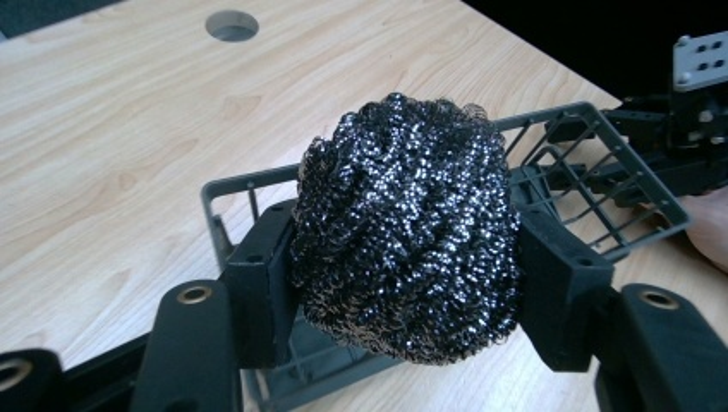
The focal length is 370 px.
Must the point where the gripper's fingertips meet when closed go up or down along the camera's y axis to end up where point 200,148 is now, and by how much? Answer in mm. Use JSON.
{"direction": "up", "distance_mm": 50}

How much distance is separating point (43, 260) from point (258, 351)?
229 mm

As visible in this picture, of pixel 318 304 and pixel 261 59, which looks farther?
pixel 261 59

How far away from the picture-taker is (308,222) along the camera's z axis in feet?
0.257

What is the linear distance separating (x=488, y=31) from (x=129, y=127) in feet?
1.247

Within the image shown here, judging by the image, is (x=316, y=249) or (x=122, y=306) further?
(x=122, y=306)

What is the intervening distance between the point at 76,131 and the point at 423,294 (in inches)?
12.20

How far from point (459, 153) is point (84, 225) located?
0.260m

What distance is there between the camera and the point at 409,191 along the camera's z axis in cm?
7.3

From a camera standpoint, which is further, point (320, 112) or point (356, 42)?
point (356, 42)

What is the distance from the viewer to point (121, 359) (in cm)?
6.1

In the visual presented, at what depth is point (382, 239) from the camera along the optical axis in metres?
0.071

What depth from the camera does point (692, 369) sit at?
0.050 m

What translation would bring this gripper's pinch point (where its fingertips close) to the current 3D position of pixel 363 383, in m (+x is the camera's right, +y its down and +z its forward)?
(-0.010, 0.100, 0.109)

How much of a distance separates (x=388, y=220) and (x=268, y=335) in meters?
0.034

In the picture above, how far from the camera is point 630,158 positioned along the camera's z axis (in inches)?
8.35

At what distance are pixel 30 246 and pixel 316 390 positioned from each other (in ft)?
0.649

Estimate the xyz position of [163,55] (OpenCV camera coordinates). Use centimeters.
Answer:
(-17.4, -13.1, 32.4)

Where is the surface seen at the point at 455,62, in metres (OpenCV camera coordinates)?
(0.098, -0.149, 0.387)

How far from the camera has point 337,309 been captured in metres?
0.077

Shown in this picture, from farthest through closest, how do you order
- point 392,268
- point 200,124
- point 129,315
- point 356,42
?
point 356,42, point 200,124, point 129,315, point 392,268

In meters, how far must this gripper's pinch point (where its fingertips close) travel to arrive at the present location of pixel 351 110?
0.234

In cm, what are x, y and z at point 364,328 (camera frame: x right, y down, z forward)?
(0.1, 2.5, 7.6)

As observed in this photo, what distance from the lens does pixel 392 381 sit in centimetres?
22.5

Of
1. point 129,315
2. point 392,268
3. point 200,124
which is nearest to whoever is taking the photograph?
point 392,268

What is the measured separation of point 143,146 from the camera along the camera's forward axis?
0.276 metres

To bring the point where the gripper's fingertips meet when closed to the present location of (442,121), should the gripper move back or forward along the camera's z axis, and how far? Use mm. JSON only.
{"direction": "back", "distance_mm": 31}
